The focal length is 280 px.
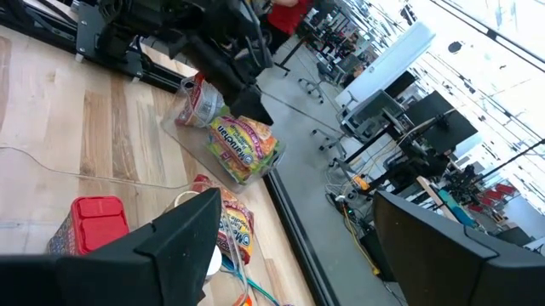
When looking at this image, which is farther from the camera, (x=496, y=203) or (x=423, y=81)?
(x=423, y=81)

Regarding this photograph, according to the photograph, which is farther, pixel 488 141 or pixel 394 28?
pixel 394 28

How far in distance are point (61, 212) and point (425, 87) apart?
486.1 cm

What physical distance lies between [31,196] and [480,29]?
16.058 ft

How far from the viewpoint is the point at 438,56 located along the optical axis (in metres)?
4.220

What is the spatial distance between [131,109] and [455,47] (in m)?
4.846

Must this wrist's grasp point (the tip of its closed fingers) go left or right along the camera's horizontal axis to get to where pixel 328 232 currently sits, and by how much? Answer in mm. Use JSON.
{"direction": "right", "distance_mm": 513}

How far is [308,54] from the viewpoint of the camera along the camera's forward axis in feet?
18.032

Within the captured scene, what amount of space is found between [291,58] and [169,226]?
229.10 inches

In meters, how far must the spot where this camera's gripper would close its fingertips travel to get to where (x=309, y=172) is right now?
3.143

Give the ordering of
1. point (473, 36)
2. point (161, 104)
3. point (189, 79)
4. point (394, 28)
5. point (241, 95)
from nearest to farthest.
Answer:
point (241, 95) < point (189, 79) < point (161, 104) < point (473, 36) < point (394, 28)

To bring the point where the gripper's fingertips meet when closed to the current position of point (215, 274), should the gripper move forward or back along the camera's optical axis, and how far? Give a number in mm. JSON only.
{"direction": "forward", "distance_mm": 321}

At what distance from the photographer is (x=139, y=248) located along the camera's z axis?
0.198ft

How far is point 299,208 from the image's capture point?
8.309 ft

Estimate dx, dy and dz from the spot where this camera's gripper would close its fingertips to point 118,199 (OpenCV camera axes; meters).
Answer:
(-0.181, 0.032, 0.196)

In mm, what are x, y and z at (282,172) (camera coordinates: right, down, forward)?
(98, 186, 2769)

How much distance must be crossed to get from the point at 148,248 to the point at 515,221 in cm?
401.6

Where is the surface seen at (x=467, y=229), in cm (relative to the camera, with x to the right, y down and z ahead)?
(5.2, 2.0, 7.3)

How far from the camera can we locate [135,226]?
394 mm

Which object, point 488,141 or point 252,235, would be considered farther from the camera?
point 488,141

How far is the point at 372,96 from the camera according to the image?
362.1 cm

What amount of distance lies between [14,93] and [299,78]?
5.372m

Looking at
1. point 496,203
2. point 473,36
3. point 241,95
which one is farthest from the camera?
point 473,36

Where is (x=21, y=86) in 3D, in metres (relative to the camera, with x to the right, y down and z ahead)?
(-0.380, -0.103, 0.416)

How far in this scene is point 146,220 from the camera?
1.349 feet

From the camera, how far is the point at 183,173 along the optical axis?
0.530 m

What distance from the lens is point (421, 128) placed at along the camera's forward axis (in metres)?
3.074
